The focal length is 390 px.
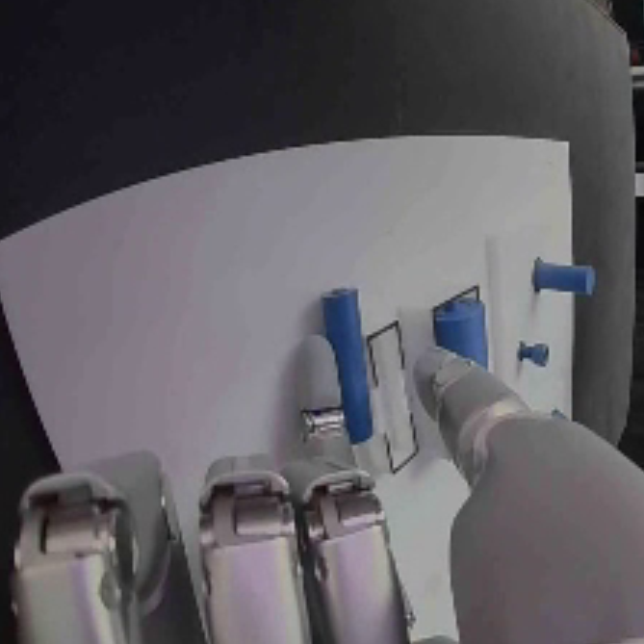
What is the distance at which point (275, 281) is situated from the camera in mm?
150

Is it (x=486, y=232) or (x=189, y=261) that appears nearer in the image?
(x=189, y=261)

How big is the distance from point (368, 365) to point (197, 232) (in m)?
0.09

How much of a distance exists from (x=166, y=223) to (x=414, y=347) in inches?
4.86

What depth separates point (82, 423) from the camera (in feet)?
0.36

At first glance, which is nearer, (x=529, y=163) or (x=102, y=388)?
(x=102, y=388)

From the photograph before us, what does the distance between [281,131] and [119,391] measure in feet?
0.31

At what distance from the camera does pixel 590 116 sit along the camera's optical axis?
0.35 m

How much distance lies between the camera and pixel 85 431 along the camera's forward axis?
111 mm

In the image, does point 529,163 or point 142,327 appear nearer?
point 142,327

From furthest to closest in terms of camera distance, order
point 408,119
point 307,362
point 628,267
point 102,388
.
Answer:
point 628,267, point 408,119, point 307,362, point 102,388

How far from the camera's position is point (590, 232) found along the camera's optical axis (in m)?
0.36

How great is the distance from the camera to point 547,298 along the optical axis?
28.2cm

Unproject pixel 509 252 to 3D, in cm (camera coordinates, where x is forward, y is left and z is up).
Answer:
(24.2, -12.4, 4.1)

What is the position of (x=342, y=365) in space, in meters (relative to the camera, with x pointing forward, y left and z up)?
(0.156, -0.008, -0.014)

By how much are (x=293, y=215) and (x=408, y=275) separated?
0.07m

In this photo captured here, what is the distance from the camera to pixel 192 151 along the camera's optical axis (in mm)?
131

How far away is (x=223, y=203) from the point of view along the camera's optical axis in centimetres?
13.8

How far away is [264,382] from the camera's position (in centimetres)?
14.8

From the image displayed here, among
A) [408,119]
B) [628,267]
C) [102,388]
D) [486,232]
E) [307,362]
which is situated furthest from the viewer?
[628,267]

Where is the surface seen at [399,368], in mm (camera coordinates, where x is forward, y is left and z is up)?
(186, -38, -18)

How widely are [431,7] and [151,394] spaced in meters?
0.21
